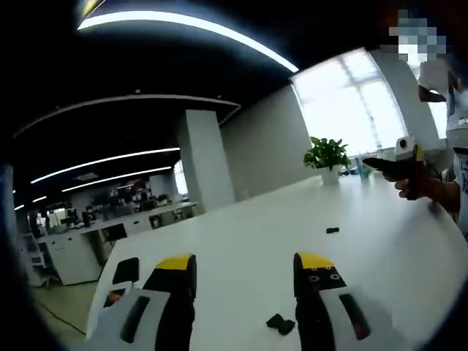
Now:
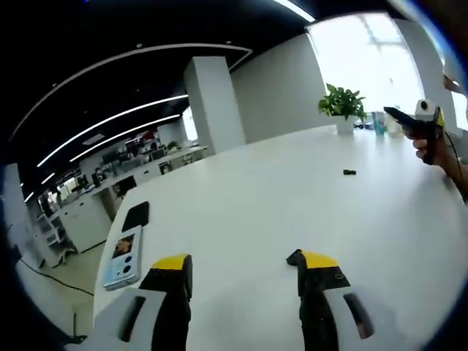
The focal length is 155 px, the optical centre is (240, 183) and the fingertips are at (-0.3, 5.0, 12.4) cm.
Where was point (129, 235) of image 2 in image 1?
[119, 289]
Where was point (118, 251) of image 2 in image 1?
[109, 301]
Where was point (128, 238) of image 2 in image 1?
[119, 291]
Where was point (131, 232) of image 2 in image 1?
[121, 286]
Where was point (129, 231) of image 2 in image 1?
[119, 285]
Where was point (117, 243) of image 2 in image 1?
[108, 292]
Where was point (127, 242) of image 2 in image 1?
[118, 295]
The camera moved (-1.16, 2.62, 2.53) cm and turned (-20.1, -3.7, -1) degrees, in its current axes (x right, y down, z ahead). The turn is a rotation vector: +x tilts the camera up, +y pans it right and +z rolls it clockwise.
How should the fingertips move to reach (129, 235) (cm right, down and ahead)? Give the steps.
In image 1: (119, 289)
Lens distortion: too large to triangulate
Depth: about 23.1 cm
Right of the camera: about -21.7 cm
Down from the camera: about 10.1 cm
Offset = (right, down, depth) - fingertips = (-21.7, 10.1, 23.1) - (-0.3, 5.0, 12.4) = (-21.4, 5.1, 10.7) cm
Is that point where the fingertips would close? no
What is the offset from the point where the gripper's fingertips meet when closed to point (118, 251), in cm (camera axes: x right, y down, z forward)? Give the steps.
In image 1: (109, 301)
Lens distortion: too large to triangulate
Depth: about 18.5 cm
Right of the camera: about -21.1 cm
Down from the camera: about 11.6 cm
Offset = (right, down, depth) - fingertips = (-21.1, 11.6, 18.5) - (-0.3, 5.0, 12.4) = (-20.8, 6.6, 6.1) cm
Is that point where the fingertips would close? no
